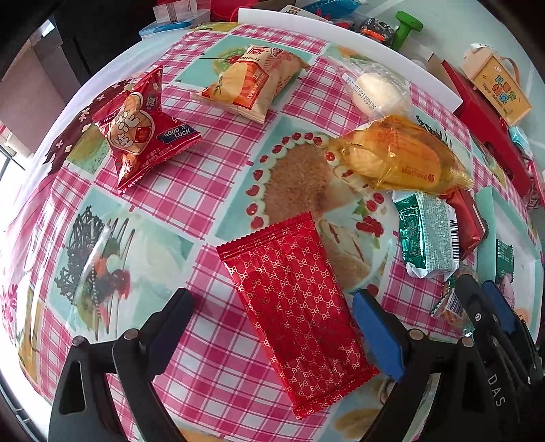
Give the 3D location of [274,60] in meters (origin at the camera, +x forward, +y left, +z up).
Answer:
(0.127, -0.002, 0.142)

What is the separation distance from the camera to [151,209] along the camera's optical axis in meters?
0.126

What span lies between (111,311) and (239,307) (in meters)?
0.094

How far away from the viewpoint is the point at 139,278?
11.4cm

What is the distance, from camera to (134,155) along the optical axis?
0.111 meters

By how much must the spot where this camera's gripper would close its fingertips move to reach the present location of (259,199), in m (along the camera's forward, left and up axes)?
(0.003, 0.007, 0.057)

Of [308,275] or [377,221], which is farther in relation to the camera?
[377,221]

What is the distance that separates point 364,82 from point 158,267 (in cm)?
20.9

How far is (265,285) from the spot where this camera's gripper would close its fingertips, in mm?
21

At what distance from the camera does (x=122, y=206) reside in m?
0.125

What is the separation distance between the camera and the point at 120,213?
0.405ft

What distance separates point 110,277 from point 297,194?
14.3 cm

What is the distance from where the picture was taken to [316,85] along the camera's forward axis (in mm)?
170

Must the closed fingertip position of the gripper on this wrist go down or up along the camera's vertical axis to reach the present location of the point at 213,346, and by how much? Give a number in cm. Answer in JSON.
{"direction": "down", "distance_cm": 3.2}

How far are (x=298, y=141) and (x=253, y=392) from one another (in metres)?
0.179

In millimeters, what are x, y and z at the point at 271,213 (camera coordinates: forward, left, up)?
(132, 0, 13)

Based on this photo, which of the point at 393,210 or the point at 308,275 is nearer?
the point at 308,275

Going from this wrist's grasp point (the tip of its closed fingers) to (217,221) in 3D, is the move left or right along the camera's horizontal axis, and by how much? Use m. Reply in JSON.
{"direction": "left", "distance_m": 0.034}

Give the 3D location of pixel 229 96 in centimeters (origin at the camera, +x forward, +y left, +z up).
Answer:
(12.6, 3.1, 10.0)

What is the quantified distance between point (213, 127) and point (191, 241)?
0.299ft

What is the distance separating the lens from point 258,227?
0.422 feet

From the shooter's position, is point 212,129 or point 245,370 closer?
point 245,370

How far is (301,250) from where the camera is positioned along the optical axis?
0.388 ft

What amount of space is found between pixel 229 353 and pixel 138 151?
5.53 inches

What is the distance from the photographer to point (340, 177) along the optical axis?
145 mm
